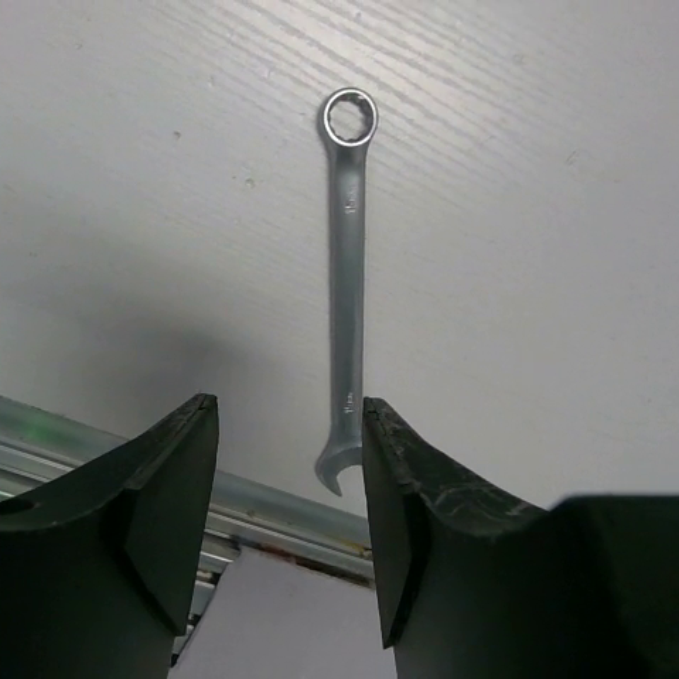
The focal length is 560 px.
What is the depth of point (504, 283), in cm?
26.2
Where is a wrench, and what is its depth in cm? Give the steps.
Position in the image: (341, 453)
Edges: (330, 489), (350, 88)
Span in pixels = √((350 - 330)² + (489 - 88)²) = 401 px
True span ≈ 18.8 cm
Distance from the camera = focal length · true span / span in pixels = 560 · 18.8 / 401 = 26.3 cm
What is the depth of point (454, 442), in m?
0.29
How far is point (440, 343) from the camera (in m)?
0.27
